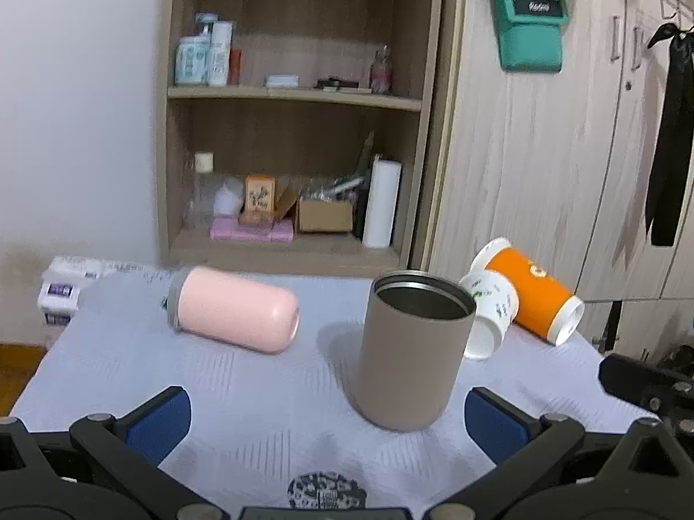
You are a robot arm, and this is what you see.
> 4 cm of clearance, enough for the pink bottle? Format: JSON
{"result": false}
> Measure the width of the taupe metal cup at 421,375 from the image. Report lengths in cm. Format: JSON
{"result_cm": 7.1}
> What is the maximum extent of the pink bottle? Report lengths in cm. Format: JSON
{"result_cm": 12.4}
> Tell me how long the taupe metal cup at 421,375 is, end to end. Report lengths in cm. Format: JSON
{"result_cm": 11.9}
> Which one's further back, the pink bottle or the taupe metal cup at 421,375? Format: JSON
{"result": "pink bottle"}
